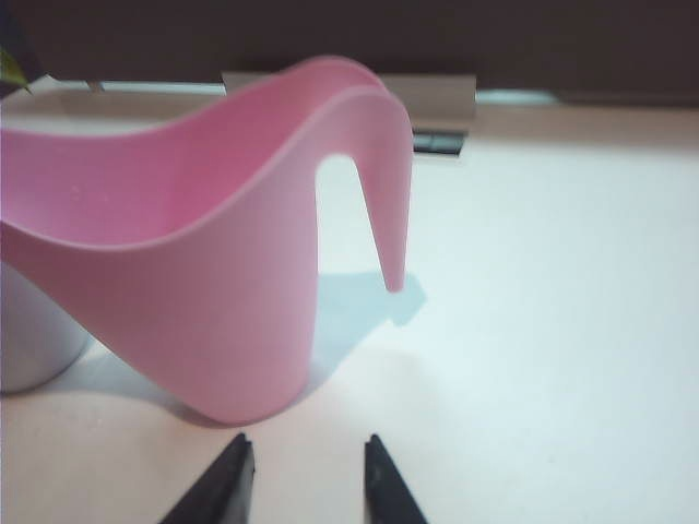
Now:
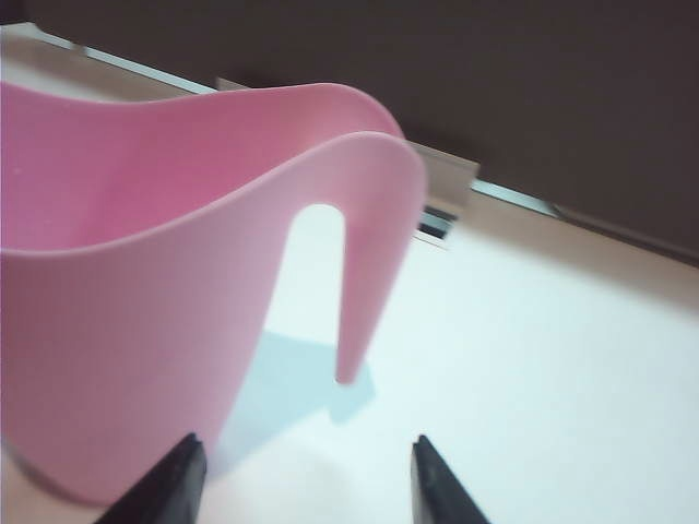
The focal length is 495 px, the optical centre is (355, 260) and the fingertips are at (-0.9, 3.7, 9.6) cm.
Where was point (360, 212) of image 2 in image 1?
[365, 155]
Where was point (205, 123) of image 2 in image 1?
[232, 123]
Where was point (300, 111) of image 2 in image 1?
[300, 91]
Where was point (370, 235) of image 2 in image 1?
[377, 168]
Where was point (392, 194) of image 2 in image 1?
[384, 133]
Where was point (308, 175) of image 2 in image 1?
[317, 137]
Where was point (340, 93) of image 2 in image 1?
[326, 68]
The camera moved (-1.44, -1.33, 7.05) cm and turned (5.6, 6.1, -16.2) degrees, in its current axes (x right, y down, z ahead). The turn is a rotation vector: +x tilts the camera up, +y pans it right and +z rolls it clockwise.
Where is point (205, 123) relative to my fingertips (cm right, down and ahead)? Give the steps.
Same point in image 1: (232, 123)
Lens distortion: small
With the camera's turn undone = (232, 123) rotated by (-5.6, -6.1, 16.2) degrees = (216, 134)
Shift in x = 216 - 205 = 11 px
Pixels from centre = 216 - 355 = -139 px
Depth = (focal length * move right - pixels from centre * move ahead) / shift = (495 * (-1.44) - (-139) * 7.05) / 11 = (-712.8 - (-979.95)) / 11 = 267.15 / 11 = 24.3 cm
Right of the camera = (x - centre x) * depth / focal length = (205 - 355) * 24.3 / 495 = -7.4 cm
Down from the camera = (y - centre y) * depth / focal length = (123 - 260) * 24.3 / 495 = -6.7 cm
From the fingertips = (right, down, depth) - fingertips = (-7.4, -6.7, 24.3) - (-0.9, 3.7, 9.6) = (-6.5, -10.4, 14.7) cm
Between the fingers? no
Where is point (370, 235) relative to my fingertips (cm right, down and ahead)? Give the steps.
Same point in image 1: (377, 168)
Lens distortion: small
With the camera's turn undone = (377, 168) rotated by (-5.6, -6.1, 16.2) degrees = (343, 219)
Shift in x = 343 - 370 = -27 px
Pixels from centre = 343 - 355 = -12 px
Depth = (focal length * move right - pixels from centre * move ahead) / shift = (495 * (-1.44) - (-12) * 7.05) / (-27) = (-712.8 - (-84.6)) / (-27) = -628.2 / (-27) = 23.3 cm
Right of the camera = (x - centre x) * depth / focal length = (370 - 355) * 23.3 / 495 = 0.7 cm
Down from the camera = (y - centre y) * depth / focal length = (235 - 260) * 23.3 / 495 = -1.2 cm
From the fingertips = (right, down, depth) - fingertips = (0.7, -1.2, 23.3) - (-0.9, 3.7, 9.6) = (1.6, -4.9, 13.7) cm
Between the fingers? no
